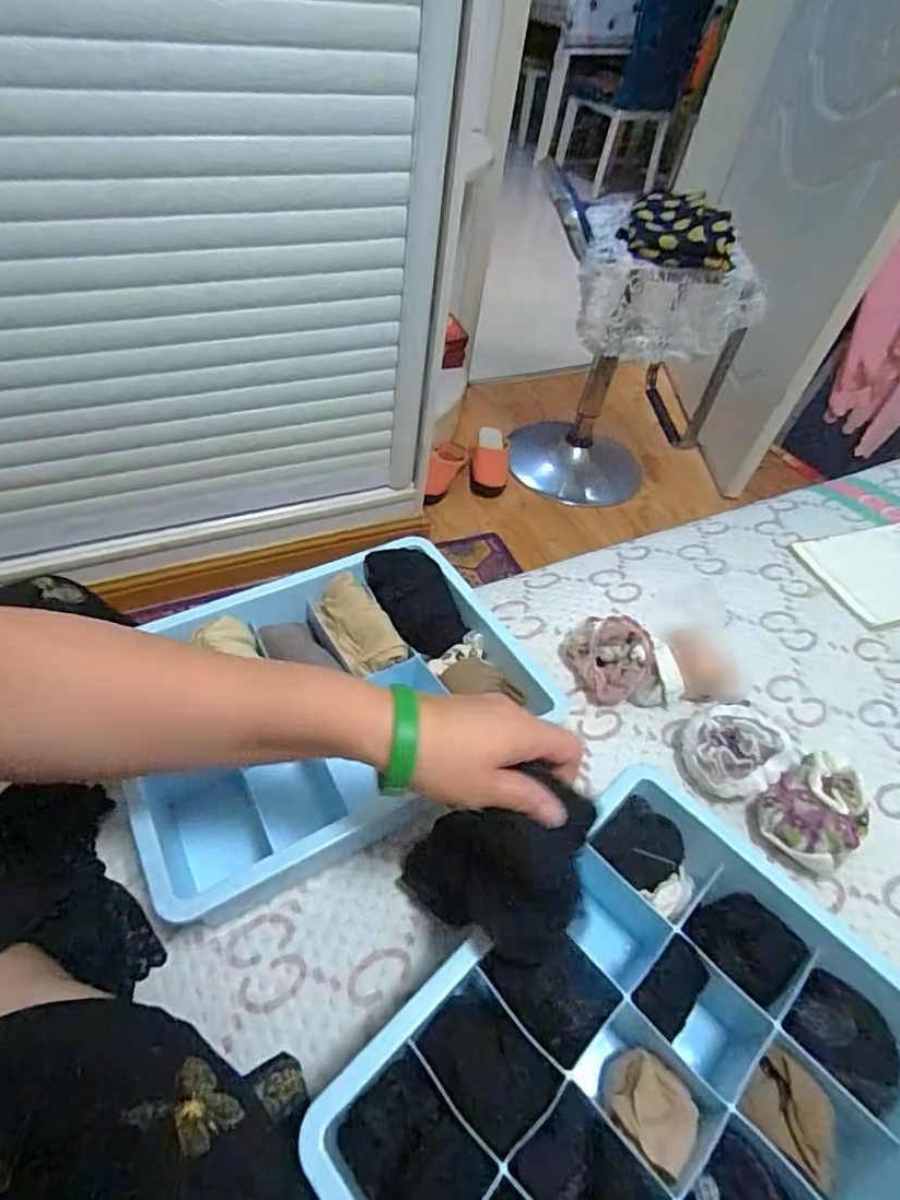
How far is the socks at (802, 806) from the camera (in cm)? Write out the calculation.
Opposite edges: (854, 769), (775, 851)
Physical span ≈ 9.0 cm
Apparent span = sqrt((854 - 775)^2 + (851 - 769)^2) = 114 px
Focal length ≈ 610 px
Distance = focal length * physical span / apparent span = 610 * 9.0 / 114 = 48.2 cm
